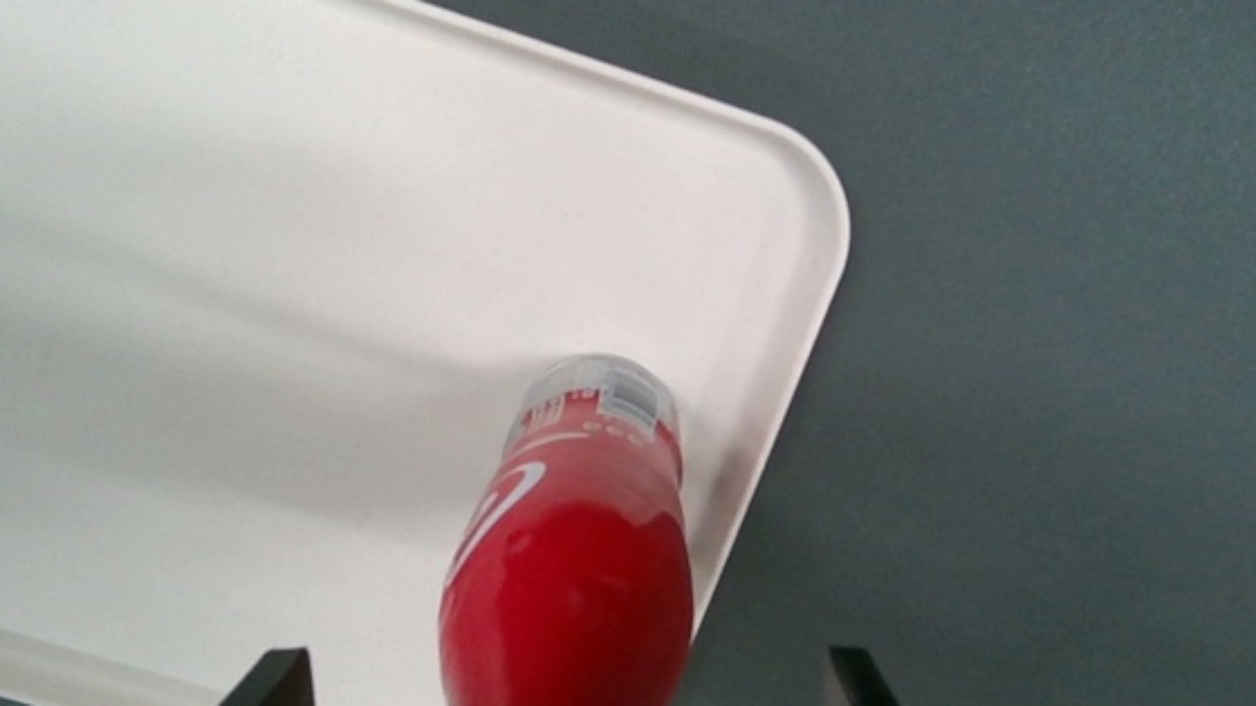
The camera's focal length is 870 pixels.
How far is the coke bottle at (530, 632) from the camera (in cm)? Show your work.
Real size ~ 4.5 cm
Edge pixels: (441, 623), (686, 649)
Size in pixels = sqrt((686 - 441)**2 + (649 - 623)**2) = 246 px
Distance = focal length * real size / size in pixels = 870 * 4.5 / 246 = 15.9 cm
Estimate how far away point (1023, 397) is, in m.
0.279
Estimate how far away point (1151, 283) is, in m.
0.268
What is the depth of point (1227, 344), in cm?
27.3
